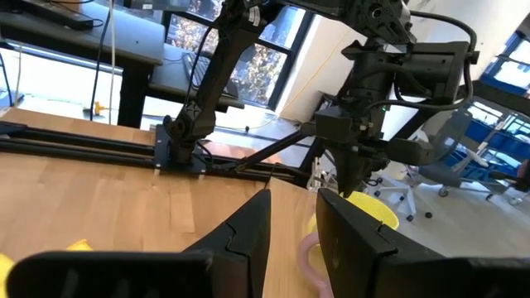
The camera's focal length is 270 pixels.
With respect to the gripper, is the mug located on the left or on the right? right
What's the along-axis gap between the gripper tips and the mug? 10.1 inches
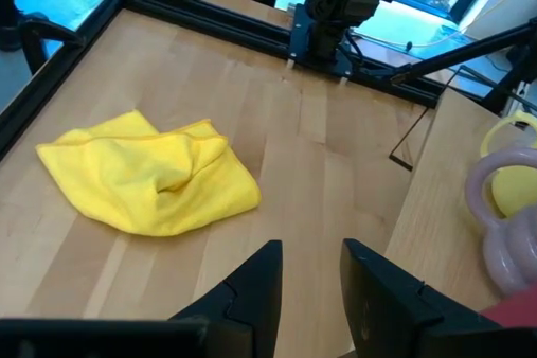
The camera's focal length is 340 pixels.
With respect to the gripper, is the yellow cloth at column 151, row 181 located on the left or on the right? left
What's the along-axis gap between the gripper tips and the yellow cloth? 9.3 inches
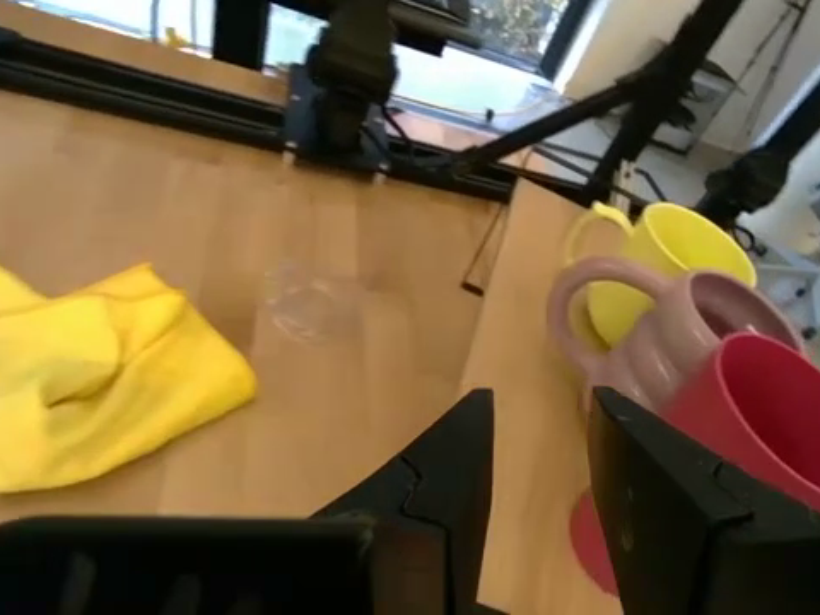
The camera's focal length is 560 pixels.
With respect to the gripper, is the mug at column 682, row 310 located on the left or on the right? right
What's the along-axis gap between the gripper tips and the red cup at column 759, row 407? 4.7 inches
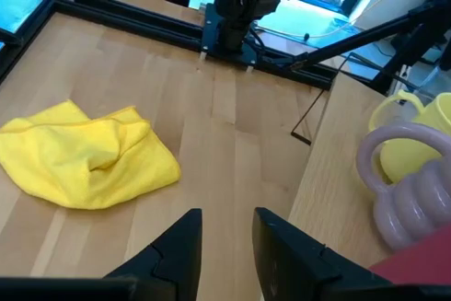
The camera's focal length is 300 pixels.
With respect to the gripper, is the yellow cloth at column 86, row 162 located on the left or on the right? left
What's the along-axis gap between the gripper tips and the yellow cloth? 9.2 inches
